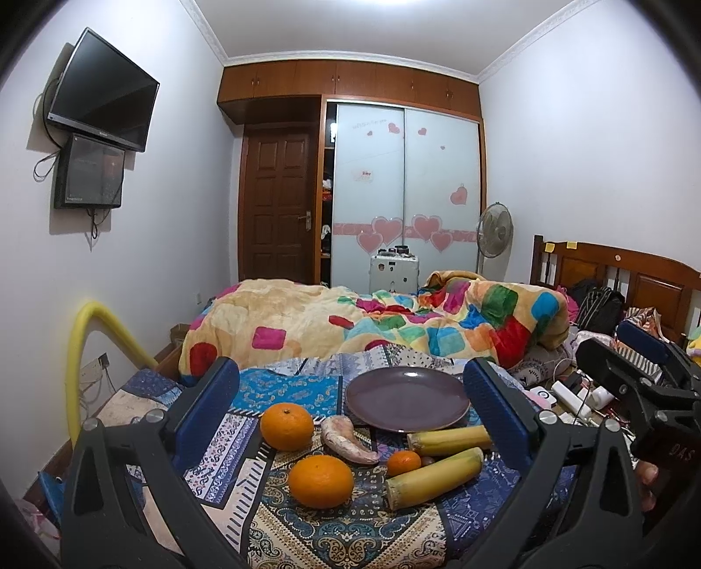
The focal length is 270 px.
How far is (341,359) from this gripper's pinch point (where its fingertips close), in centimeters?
51.3

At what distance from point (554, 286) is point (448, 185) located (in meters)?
1.31

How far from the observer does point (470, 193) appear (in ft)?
7.37

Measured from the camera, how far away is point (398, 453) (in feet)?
0.81

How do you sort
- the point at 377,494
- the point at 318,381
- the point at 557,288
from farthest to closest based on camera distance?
the point at 557,288, the point at 318,381, the point at 377,494

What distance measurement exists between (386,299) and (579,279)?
117.5 centimetres

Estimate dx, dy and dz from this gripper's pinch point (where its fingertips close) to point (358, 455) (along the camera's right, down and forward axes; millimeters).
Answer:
(9, 162, 128)

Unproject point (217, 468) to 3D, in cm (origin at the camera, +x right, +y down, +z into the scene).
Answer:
(-15.4, 21.5, 22.5)

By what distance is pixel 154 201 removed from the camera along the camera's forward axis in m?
1.29

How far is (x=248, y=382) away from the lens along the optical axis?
433 millimetres

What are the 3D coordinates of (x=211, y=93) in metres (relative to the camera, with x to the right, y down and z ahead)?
(-1.245, -1.690, 1.721)

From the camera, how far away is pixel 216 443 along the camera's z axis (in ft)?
0.88

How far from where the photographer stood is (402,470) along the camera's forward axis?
0.742ft

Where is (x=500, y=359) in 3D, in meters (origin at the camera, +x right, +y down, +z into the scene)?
(0.442, 0.228, 0.684)

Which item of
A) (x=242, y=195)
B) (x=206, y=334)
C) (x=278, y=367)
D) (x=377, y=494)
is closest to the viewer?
(x=377, y=494)

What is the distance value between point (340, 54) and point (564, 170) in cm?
214.6

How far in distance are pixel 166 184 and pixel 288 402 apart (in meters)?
1.72

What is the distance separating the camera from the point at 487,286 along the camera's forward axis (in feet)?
3.01

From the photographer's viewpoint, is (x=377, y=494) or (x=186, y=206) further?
(x=186, y=206)

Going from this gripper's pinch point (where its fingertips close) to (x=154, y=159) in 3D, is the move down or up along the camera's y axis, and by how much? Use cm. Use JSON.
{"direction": "up", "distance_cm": 78.5}

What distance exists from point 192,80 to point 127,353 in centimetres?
195.3

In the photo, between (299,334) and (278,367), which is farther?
(299,334)

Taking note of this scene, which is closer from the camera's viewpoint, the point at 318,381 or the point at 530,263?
the point at 318,381

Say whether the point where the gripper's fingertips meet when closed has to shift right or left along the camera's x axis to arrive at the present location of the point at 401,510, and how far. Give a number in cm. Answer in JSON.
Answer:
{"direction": "right", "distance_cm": 4.9}

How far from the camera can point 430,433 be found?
27.1 cm

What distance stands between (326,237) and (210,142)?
1.43 meters

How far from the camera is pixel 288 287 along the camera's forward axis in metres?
1.13
